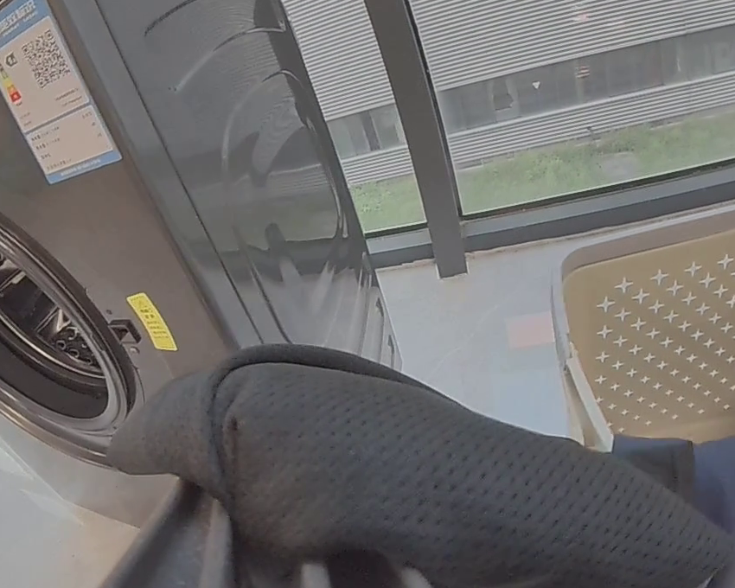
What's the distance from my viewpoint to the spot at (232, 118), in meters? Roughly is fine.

I'd say 0.33 meters.

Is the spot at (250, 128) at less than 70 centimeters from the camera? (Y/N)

Y

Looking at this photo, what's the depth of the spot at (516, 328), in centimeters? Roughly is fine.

The spot at (516, 328) sits about 88 centimeters away.

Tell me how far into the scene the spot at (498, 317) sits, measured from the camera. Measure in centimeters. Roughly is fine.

91 centimeters or so.

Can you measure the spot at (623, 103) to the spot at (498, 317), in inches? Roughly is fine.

My estimate is 22 inches.

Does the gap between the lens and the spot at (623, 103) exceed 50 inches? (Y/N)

N

